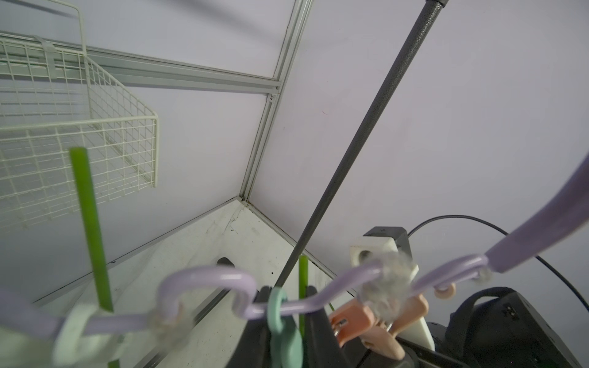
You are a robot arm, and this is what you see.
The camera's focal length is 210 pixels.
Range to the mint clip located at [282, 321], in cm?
The depth is 7.2 centimeters.
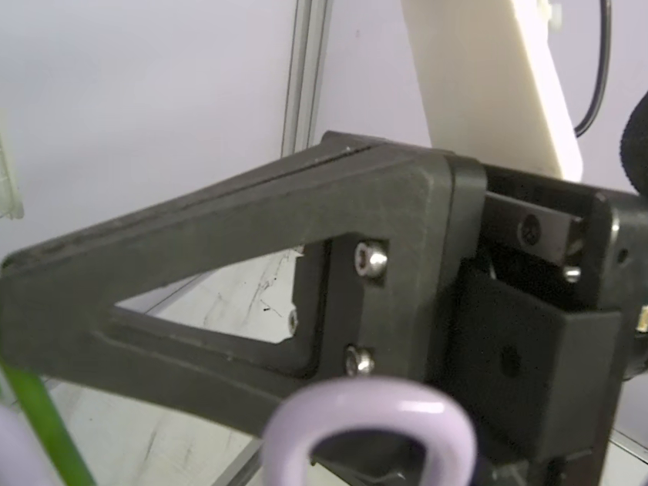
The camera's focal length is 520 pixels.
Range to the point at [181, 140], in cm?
The depth is 58.8 centimeters.
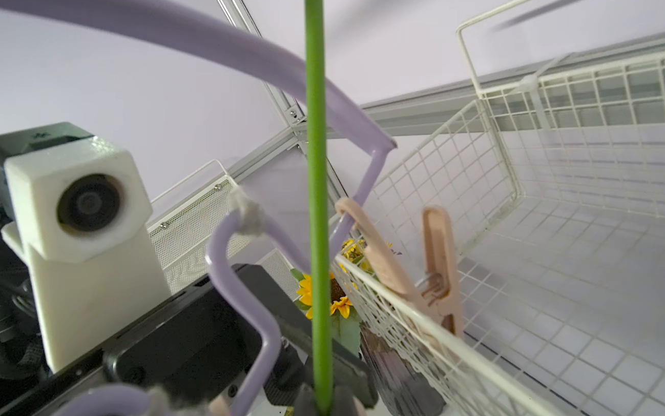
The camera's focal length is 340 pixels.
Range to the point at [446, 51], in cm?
The depth is 28.0 centimeters.
